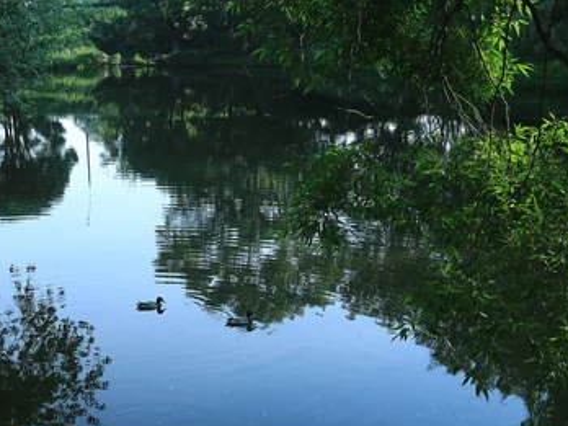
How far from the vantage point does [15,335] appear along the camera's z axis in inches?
493

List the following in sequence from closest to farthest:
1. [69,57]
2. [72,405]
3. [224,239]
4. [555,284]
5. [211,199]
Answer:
1. [555,284]
2. [72,405]
3. [224,239]
4. [211,199]
5. [69,57]

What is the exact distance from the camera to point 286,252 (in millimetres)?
17112

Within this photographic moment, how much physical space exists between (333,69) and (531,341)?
277 centimetres

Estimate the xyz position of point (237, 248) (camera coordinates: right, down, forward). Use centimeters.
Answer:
(-97, 75, 1750)

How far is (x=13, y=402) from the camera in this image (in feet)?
33.8

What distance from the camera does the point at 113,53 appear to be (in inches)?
2901

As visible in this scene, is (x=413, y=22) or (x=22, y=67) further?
(x=22, y=67)

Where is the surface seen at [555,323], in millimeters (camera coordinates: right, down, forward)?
(1852, 758, 5758)

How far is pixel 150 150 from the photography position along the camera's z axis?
30.1 metres

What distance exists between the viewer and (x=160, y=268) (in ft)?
53.2

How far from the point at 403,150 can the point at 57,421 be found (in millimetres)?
5374

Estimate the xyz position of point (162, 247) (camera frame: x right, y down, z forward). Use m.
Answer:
(-2.55, 0.72, 17.58)

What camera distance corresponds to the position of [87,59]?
71.7 meters

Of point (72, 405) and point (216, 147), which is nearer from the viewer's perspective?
point (72, 405)

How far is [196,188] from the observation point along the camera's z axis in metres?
23.2

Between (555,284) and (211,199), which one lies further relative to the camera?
(211,199)

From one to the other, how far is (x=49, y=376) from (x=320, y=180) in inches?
234

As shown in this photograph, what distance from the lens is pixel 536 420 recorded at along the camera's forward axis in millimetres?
10194

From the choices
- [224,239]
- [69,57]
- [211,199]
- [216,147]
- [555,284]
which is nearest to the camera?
[555,284]

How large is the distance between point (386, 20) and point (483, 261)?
1.95 m

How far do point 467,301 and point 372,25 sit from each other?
7.12 feet

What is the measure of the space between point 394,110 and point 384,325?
17.2 metres
